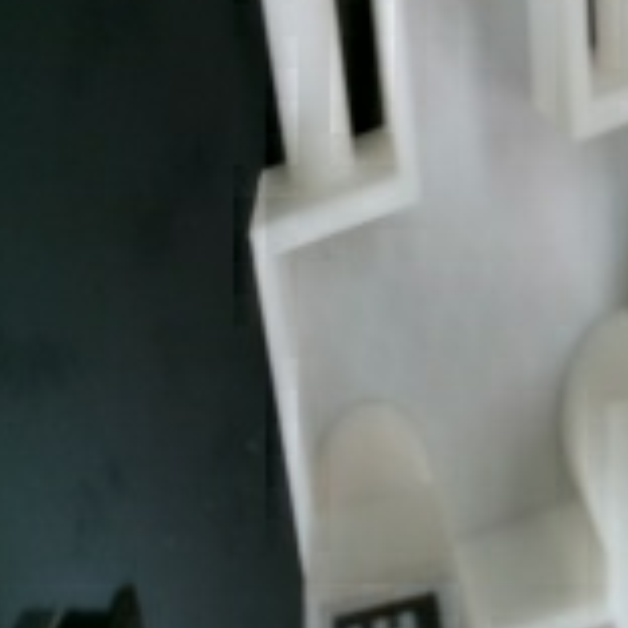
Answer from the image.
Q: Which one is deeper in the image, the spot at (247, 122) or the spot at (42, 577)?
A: the spot at (42, 577)
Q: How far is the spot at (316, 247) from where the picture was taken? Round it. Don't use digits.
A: sixteen centimetres
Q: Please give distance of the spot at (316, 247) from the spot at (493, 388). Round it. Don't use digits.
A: five centimetres
